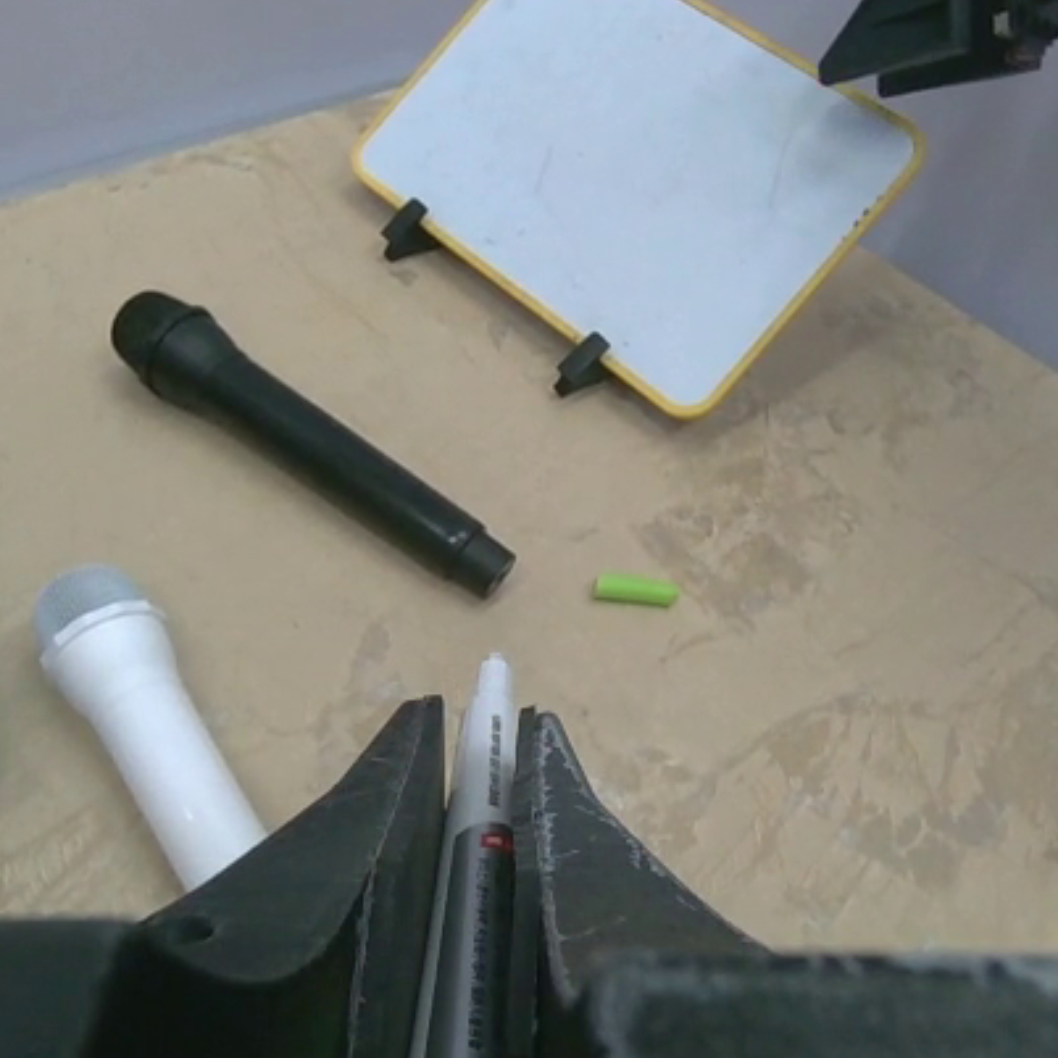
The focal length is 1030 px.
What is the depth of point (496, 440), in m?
0.560
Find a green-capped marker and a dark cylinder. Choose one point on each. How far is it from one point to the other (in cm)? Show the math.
Green-capped marker: at (635, 590), depth ≈ 50.4 cm
Dark cylinder: at (167, 340), depth ≈ 49.3 cm
Difference in the image plane ≈ 25.7 cm
Depth difference = 50.4 - 49.3 = 1.1 cm
Total distance = √(difference in the image plane² + depth difference²) = √(25.7² + 1.1²) = 25.7 cm
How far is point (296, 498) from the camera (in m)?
0.504
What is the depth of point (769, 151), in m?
0.585
